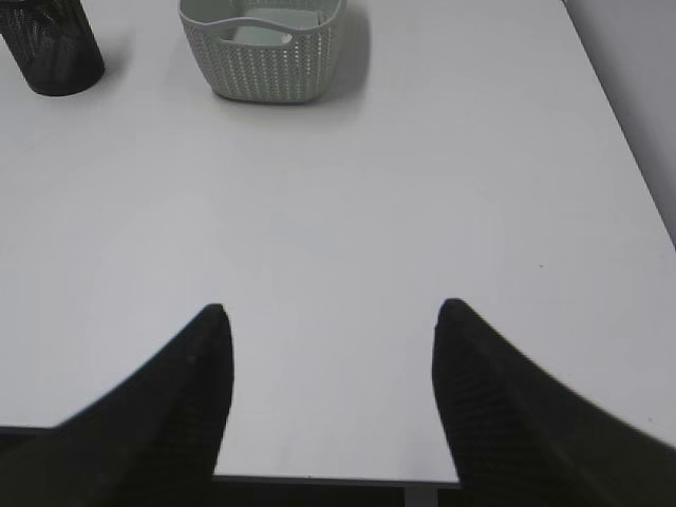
Relative to the camera, is the spot at 440,259 nearer than the spot at 579,152?
(A) Yes
(B) No
A
Which is the more distant of the spot at 19,479 and the basket at pixel 264,62?
(A) the basket at pixel 264,62
(B) the spot at 19,479
A
Distance of the spot at 560,282 from the lens?
(A) 39.0 cm
(B) 19.5 cm
A
